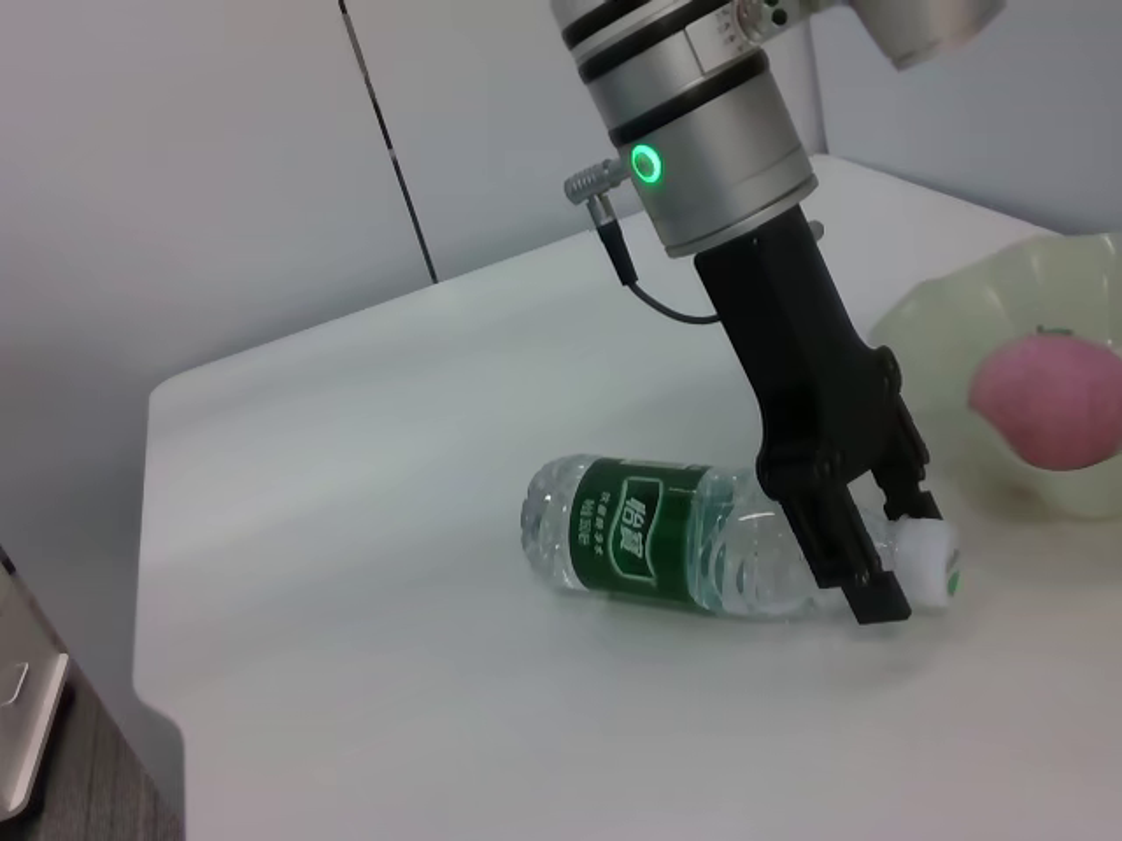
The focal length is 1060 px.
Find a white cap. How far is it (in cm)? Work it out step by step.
Position in the image: (924, 565)
Edges: (926, 521), (926, 608)
Size in pixels = 608 - 521 = 87 px
Real size: about 3.2 cm
Depth = focal length * real size / size in pixels = 1060 * 3.2 / 87 = 39.0 cm
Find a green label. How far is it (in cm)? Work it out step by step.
Position in the image: (628, 517)
Edges: (627, 593), (642, 462)
Size in pixels = sqrt((642 - 627)^2 + (593 - 462)^2) = 132 px
Real size: about 5.5 cm
Depth = focal length * real size / size in pixels = 1060 * 5.5 / 132 = 44.2 cm
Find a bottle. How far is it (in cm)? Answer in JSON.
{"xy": [691, 535], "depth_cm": 42.0}
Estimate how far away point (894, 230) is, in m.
0.75
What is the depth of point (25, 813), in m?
1.54
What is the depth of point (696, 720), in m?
0.40
